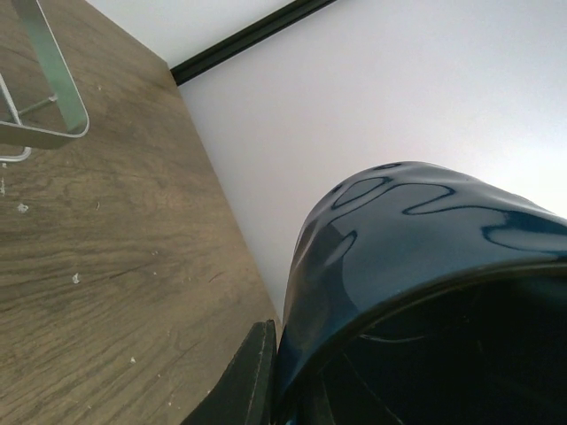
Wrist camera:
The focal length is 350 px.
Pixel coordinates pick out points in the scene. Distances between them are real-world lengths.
**Question:** How far would I have to move to get from pixel <120, 353> to pixel <375, 57> in a straight line?
**Answer:** ~705 mm

**Question:** Estimate the distance between the camera and pixel <278, 189>.
**Answer:** ~766 mm

**Question:** Which is further off, pixel <471, 223> or pixel <521, 100>?
**Answer:** pixel <521, 100>

**Question:** How far is pixel <375, 57> beyond pixel <120, 353> as seen from the camera?
**Answer:** ~437 mm

